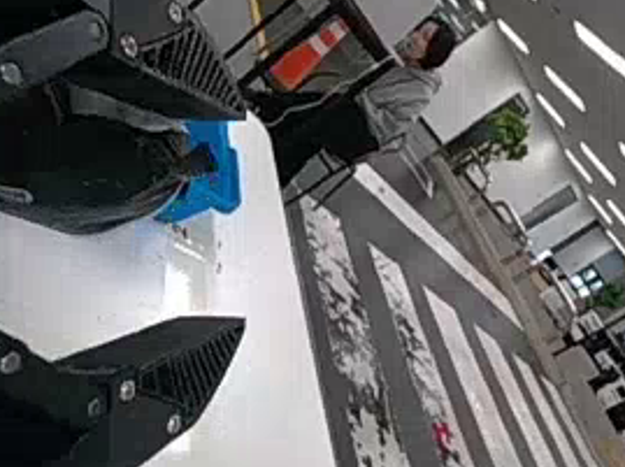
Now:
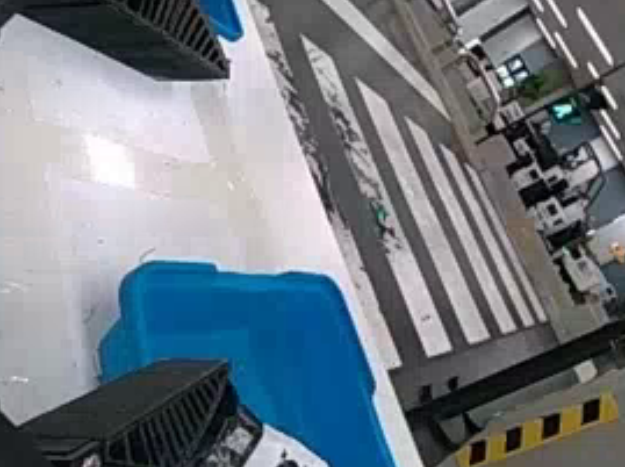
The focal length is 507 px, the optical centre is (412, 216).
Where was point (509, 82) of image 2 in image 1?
[585, 291]
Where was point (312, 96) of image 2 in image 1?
[376, 302]
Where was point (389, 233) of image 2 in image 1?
[453, 458]
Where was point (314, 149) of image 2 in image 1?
[372, 357]
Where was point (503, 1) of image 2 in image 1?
[570, 215]
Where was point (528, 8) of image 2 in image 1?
[597, 220]
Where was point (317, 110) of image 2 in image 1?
[379, 316]
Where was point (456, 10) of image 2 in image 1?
[525, 224]
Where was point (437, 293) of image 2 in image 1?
out of view
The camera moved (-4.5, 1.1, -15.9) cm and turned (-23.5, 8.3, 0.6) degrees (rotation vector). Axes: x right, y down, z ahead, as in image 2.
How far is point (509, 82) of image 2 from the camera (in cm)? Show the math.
Match in image 1: (585, 291)
Lens distortion: small
With the camera's turn undone = (585, 291) rotated by (23.5, -8.3, -0.6) degrees = (508, 79)
Disparity in y = 79 - 82 = -3 px, too small to triangulate
Estimated depth: about 813.8 cm
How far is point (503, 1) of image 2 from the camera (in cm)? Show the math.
Match in image 1: (570, 215)
Lens distortion: small
With the camera's turn undone = (570, 215) rotated by (23.5, -8.3, -0.6) degrees = (501, -3)
Disparity in y = -3 - 1 = -4 px, too small to triangulate
Estimated depth: about 799.4 cm
